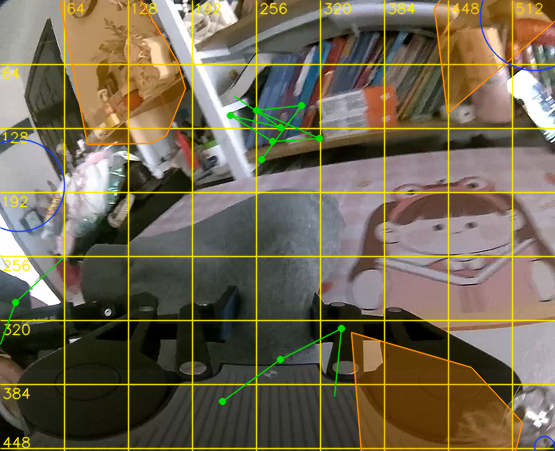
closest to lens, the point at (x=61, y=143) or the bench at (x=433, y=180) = The bench at (x=433, y=180)
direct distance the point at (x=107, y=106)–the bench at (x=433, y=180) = 40 in
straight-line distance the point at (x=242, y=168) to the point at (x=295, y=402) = 22 in
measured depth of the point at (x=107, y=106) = 29 in
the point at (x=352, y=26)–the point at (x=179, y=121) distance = 31 in
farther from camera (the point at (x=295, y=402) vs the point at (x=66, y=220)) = The point at (x=66, y=220)
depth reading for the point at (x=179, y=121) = 36 in
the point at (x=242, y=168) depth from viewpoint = 22 in
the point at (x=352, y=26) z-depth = 13 in
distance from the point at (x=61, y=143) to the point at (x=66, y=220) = 62 in
